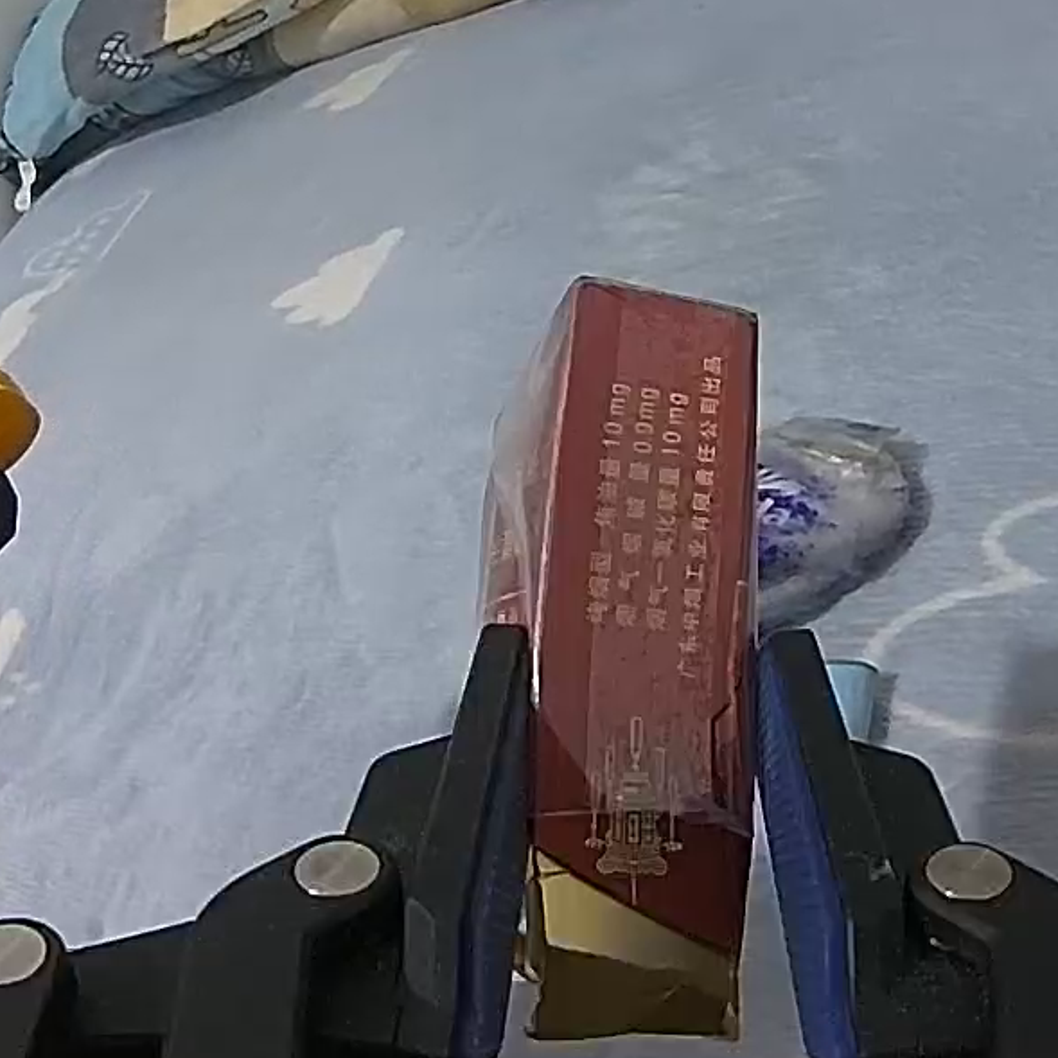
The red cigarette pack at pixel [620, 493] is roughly 2.3 cm across.
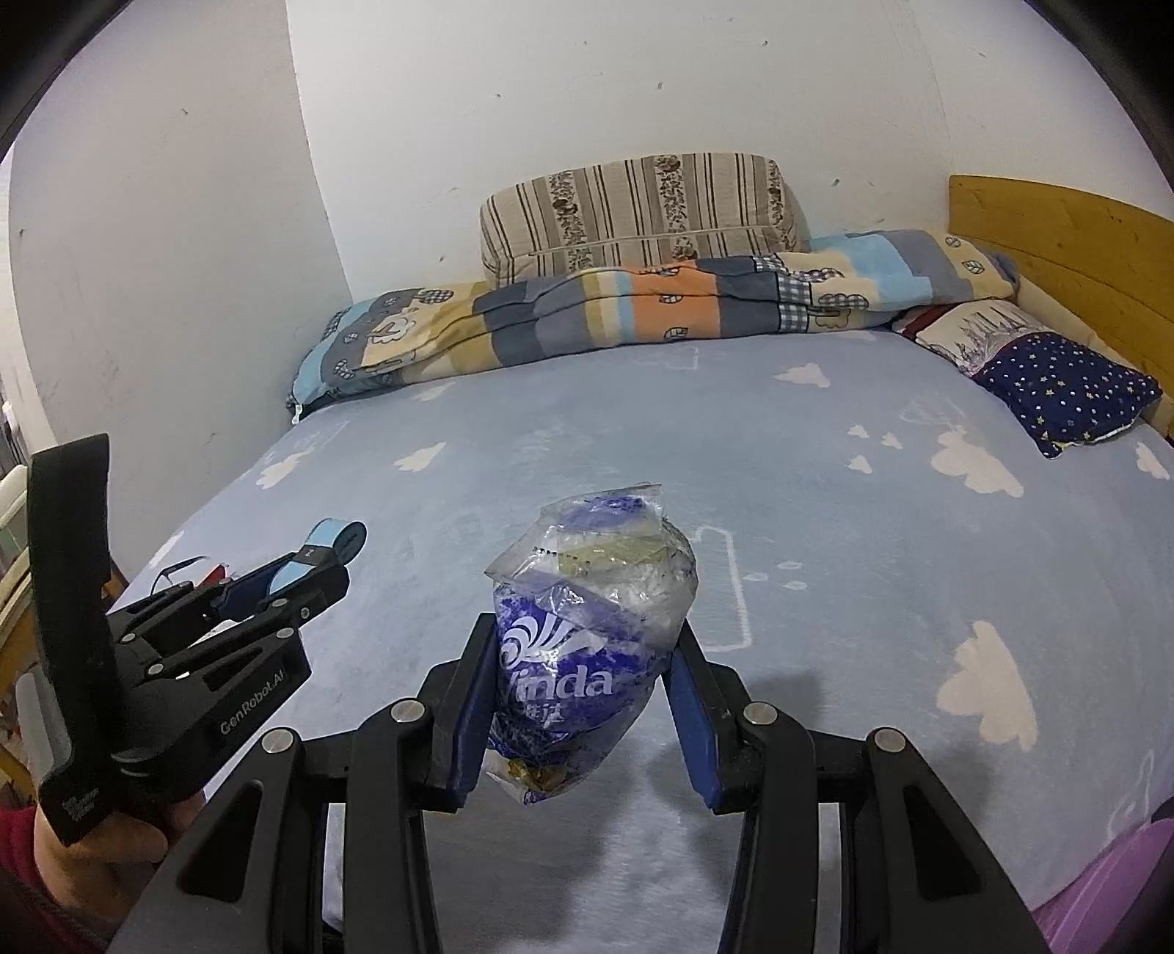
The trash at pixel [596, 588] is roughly 4.3 cm across.
